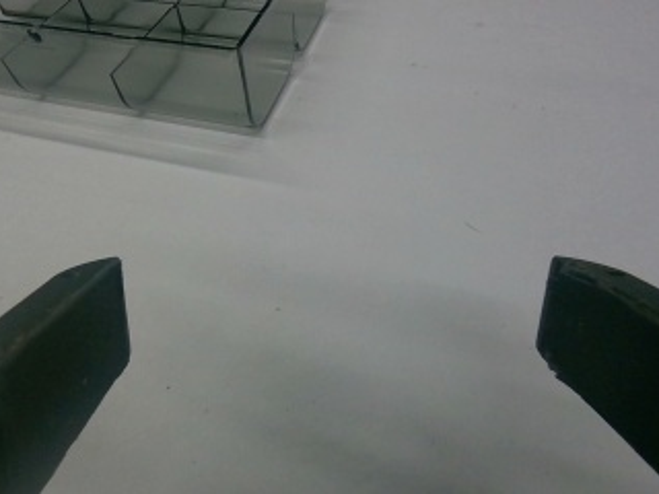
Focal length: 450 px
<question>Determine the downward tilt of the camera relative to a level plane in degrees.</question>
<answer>54</answer>
